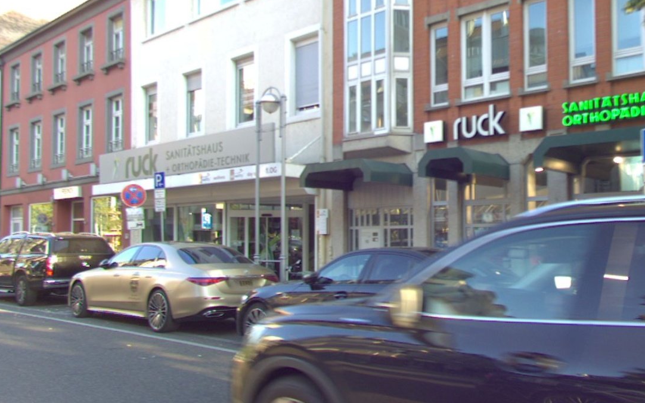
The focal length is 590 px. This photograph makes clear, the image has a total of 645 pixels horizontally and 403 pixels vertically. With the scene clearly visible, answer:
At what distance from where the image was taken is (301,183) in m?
14.1

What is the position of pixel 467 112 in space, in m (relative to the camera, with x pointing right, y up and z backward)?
(2.80, 1.67, -11.29)

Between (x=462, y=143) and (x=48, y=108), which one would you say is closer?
(x=462, y=143)

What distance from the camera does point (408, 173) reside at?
12.0 metres

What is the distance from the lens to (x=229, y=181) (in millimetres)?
14660

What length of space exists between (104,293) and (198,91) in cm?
900

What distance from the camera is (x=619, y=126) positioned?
9116 mm

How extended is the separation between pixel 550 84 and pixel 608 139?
2.41m

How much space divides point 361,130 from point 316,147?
192 centimetres

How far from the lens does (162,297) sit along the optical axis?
10.2m

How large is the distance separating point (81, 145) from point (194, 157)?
9.92m

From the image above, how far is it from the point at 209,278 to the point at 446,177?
4459 millimetres

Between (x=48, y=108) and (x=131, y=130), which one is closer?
(x=131, y=130)

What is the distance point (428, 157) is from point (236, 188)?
272 inches

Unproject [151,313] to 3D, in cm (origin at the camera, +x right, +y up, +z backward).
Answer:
(-280, -182, -1041)

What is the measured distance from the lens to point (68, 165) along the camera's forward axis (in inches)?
960

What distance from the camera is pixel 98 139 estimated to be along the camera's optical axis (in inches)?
894

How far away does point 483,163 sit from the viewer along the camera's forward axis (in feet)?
32.2

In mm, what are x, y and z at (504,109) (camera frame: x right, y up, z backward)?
(3359, 1661, -10673)

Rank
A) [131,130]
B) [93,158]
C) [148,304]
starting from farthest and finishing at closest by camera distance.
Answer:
[93,158] → [131,130] → [148,304]

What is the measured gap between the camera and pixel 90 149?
2348 cm

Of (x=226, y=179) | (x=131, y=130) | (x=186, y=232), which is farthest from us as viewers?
(x=131, y=130)

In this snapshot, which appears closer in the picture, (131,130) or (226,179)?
(226,179)
